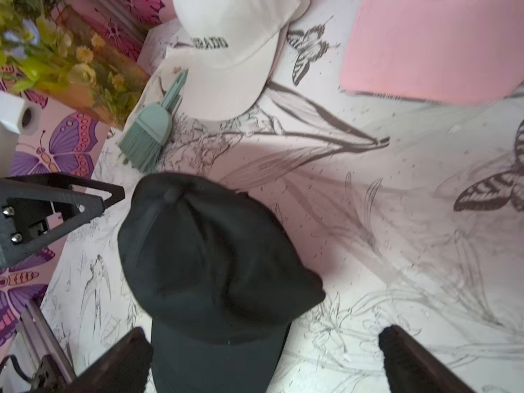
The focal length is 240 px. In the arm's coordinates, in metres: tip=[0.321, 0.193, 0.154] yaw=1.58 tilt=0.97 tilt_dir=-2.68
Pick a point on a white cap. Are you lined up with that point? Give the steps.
White cap: at (232, 23)
Going straight down, the gripper lands at: (355, 321)
Error right in the image ≈ -0.089 m
Error up in the image ≈ 0.318 m
Image right, in the arm's axes = (cos(yaw), sin(yaw)) = (cos(1.58), sin(1.58)) = (-0.009, 1.000)
Image up, in the arm's axes = (-sin(yaw), cos(yaw)) = (-1.000, -0.009)
Move = error right · image right + error up · image up = -0.089 · (-0.009, 1.000) + 0.318 · (-1.000, -0.009) = (-0.317, -0.092) m
New position = tip + move = (0.321, 0.193) + (-0.317, -0.092) = (0.004, 0.101) m
Length of the move = √((-0.317)² + (-0.092)²) = 0.330 m
Lined up (within 0.02 m)? 0.330 ≥ 0.02, so no
